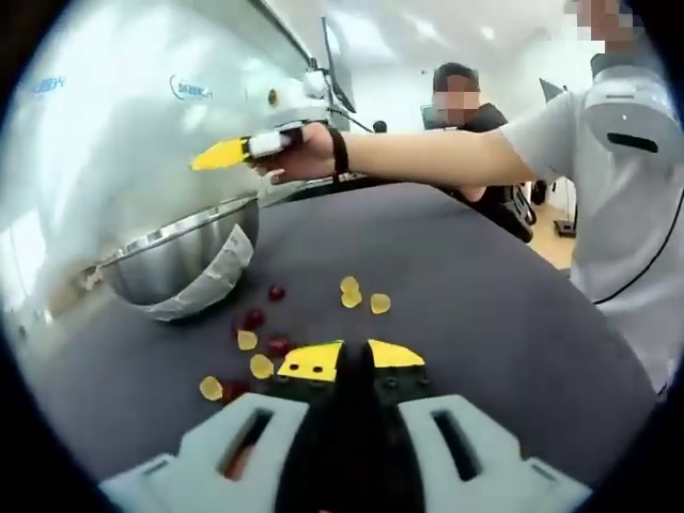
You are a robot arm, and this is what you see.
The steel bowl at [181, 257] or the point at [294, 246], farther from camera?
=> point at [294, 246]
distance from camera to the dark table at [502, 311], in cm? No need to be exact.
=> 13
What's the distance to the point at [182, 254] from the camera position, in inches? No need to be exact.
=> 5
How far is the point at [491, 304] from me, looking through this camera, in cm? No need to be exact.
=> 14
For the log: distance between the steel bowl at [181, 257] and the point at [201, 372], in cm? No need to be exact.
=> 9
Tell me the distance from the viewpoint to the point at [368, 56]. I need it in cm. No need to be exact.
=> 256
